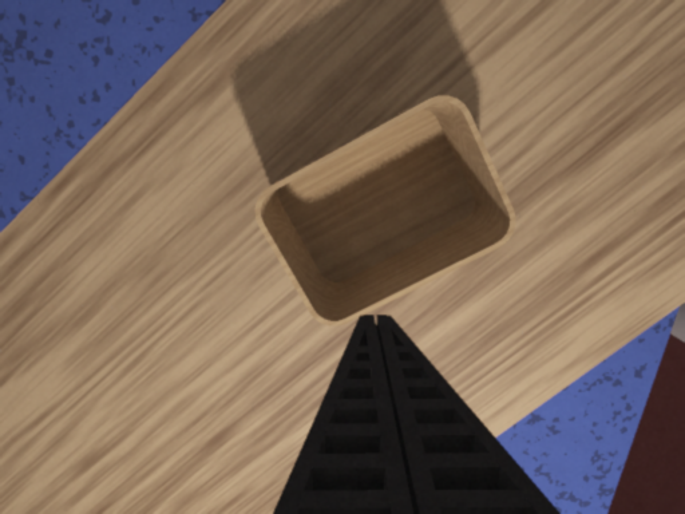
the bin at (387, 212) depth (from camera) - 28.9 centimetres
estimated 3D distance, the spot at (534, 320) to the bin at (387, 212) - 12.1 centimetres
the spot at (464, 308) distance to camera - 30.8 centimetres
